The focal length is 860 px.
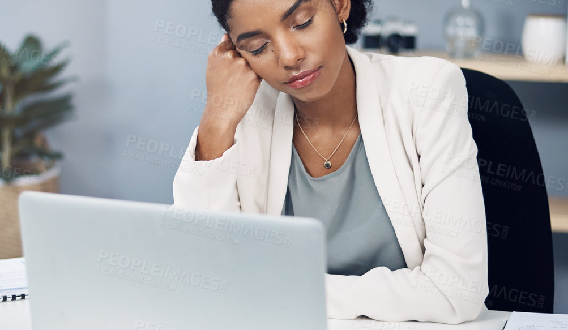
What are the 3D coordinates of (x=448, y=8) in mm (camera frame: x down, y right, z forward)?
(-493, 513, 2713)

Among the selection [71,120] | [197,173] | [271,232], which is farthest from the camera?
[71,120]

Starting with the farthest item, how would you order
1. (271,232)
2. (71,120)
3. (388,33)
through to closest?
1. (71,120)
2. (388,33)
3. (271,232)

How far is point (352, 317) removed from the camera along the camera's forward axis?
1.31 meters

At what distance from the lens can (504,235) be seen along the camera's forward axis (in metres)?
1.62

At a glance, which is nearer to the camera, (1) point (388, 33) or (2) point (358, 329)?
(2) point (358, 329)

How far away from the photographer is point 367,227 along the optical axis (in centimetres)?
157

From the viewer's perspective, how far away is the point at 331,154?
1.66 meters

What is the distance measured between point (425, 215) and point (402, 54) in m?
1.11

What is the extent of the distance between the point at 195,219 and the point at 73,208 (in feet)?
0.48

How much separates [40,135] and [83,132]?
0.53 feet

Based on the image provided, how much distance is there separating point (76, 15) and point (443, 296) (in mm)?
2100

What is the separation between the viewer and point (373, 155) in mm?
1554

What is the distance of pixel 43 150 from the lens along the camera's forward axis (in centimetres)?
286

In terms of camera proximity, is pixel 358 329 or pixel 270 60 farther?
pixel 270 60

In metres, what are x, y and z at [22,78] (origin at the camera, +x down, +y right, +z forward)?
(-0.29, -0.88, 2.81)

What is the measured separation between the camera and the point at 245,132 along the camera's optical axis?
5.33 ft

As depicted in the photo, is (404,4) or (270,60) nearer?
(270,60)

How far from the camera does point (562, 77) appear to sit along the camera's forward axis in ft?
7.80

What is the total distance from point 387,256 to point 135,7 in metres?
1.72

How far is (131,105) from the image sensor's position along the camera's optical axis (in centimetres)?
303

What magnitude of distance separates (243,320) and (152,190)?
224 centimetres

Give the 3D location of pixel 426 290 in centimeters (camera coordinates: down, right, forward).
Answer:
(19, 22, 132)
